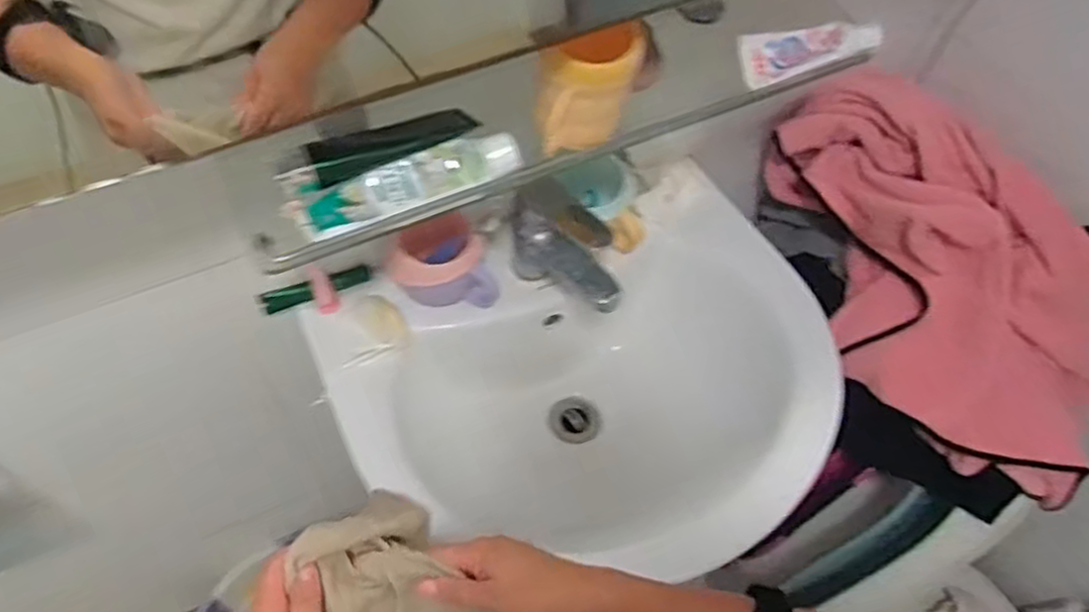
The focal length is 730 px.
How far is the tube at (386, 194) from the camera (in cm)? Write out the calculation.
Edge pixels: (285, 209), (523, 159)
Real size ≈ 19.7 cm
Size in pixels = √((523 − 285)² + (209 − 159)²) = 243 px
Depth = focal length × real size ÷ size in pixels = 730 × 19.7 ÷ 243 = 59.2 cm
